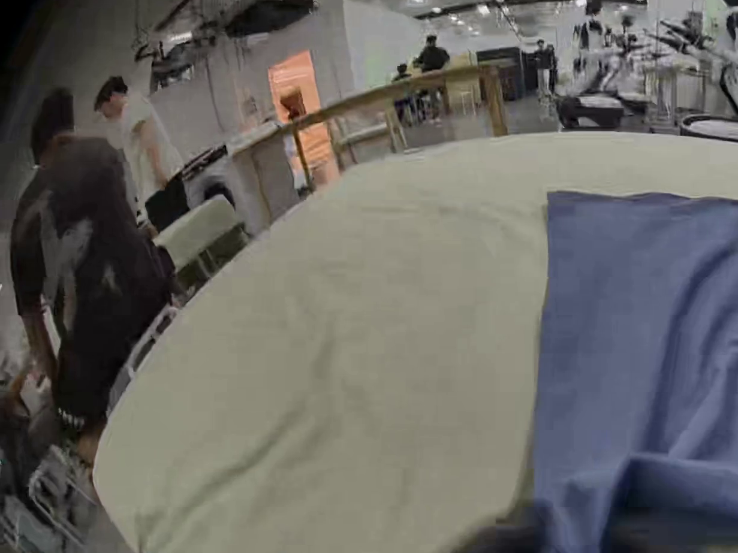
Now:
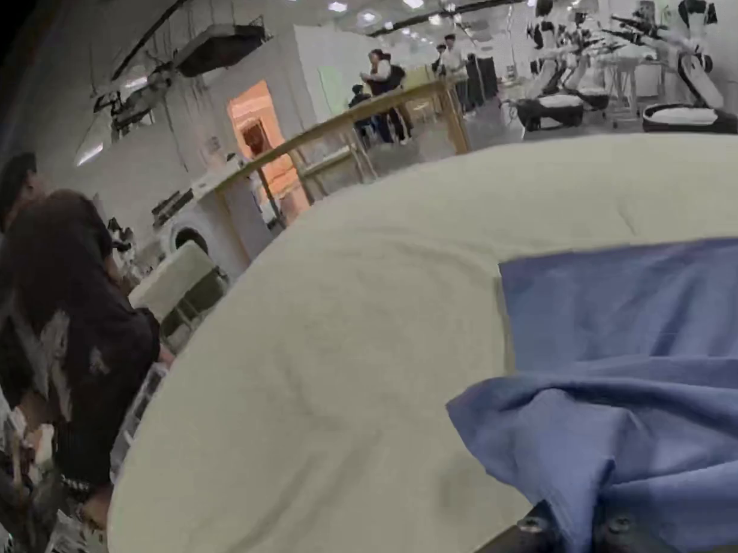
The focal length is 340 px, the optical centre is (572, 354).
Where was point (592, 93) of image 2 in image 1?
[632, 98]
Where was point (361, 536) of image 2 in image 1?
[355, 471]
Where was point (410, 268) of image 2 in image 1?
[442, 226]
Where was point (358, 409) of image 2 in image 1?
[372, 347]
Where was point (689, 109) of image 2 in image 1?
[726, 123]
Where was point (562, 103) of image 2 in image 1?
[602, 104]
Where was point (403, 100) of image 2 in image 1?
[445, 80]
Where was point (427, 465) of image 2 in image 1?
[439, 404]
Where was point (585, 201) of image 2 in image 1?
[621, 186]
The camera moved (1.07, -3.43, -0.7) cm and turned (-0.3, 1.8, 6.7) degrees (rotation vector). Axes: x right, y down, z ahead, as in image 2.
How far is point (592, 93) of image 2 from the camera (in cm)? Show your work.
Same point in image 1: (632, 98)
Lens distortion: too large to triangulate
Depth by eye ≈ 360.0 cm
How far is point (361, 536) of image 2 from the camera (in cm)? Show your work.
Same point in image 1: (355, 471)
Lens distortion: too large to triangulate
Depth by eye ≈ 17.2 cm
